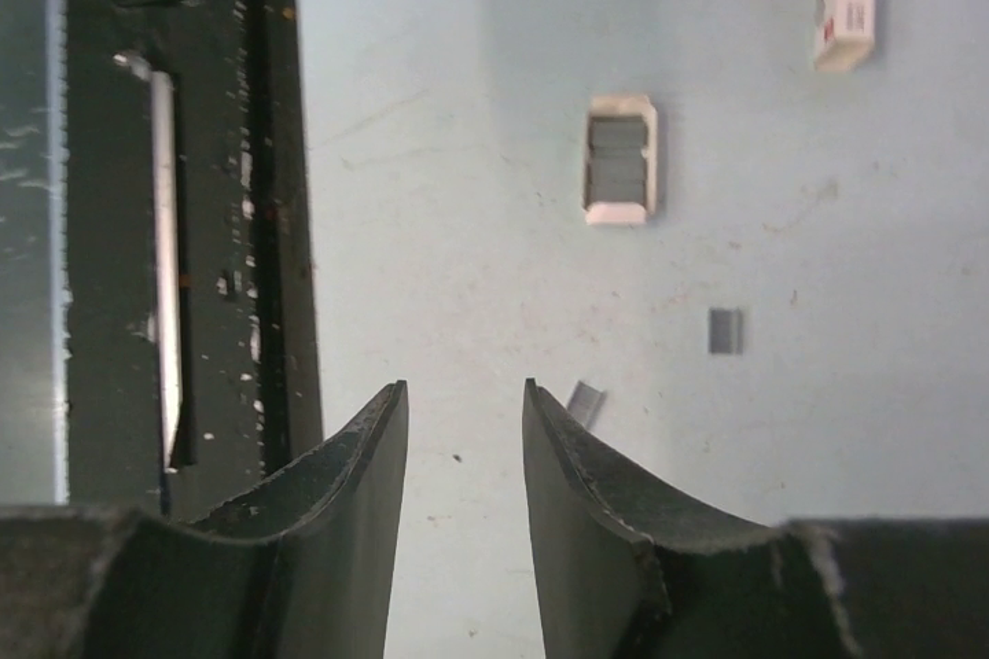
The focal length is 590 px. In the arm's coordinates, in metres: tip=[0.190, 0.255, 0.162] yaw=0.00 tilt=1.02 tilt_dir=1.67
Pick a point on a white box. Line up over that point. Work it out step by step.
White box: pixel (846, 30)
Spot straight below the gripper: (513, 397)
Error right in the image ≈ 0.156 m
Error up in the image ≈ 0.164 m
Image right, in the arm's axes = (cos(yaw), sin(yaw)) = (cos(0.00), sin(0.00)) = (1.000, 0.000)
Image up, in the arm's axes = (-sin(yaw), cos(yaw)) = (0.000, 1.000)
Move = error right × image right + error up × image up = 0.156 × (1.000, 0.000) + 0.164 × (0.000, 1.000) = (0.156, 0.164) m
Goal = tip + move = (0.190, 0.255) + (0.156, 0.164) = (0.346, 0.419) m
Length of the move = √(0.156² + 0.164²) = 0.226 m
Already lined up (within 0.02 m)? 0.226 ≥ 0.02, so no
